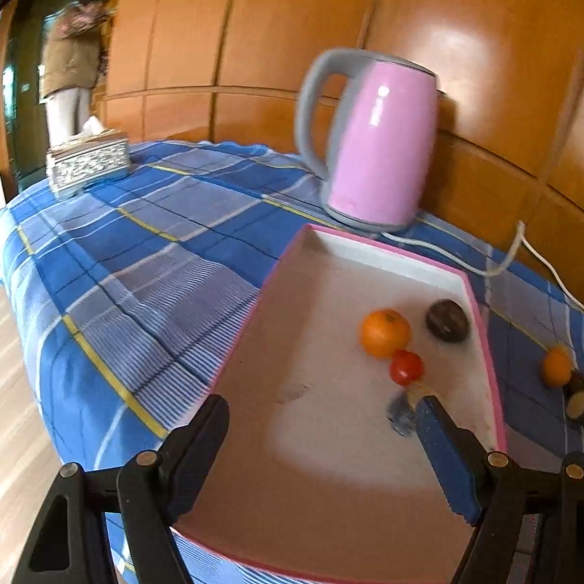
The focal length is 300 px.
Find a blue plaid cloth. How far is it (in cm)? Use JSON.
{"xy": [132, 283], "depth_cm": 24.1}
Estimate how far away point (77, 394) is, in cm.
16.0
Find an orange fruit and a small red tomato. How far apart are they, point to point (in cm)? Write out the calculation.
Orange fruit: at (385, 331), depth ≈ 21.0 cm
Small red tomato: at (407, 368), depth ≈ 20.2 cm
Offset across the image ≈ 3.0 cm
Depth offset = 21.0 − 20.2 = 0.8 cm
Distance = √(offset across the image² + depth offset²) = √(3.0² + 0.8²) = 3.1 cm
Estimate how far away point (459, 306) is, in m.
0.262
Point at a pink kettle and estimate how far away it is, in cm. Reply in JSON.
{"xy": [372, 173], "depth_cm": 33.8}
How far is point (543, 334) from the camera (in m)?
0.321
